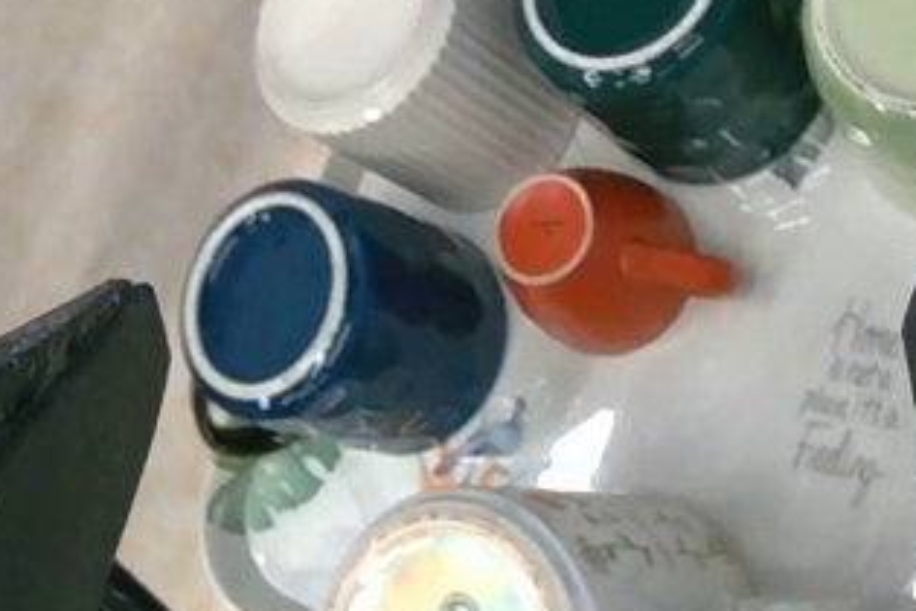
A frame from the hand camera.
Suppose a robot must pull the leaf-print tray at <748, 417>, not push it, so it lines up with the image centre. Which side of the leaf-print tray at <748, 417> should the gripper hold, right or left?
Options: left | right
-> left
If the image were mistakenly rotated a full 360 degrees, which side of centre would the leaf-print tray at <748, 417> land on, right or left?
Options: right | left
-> right
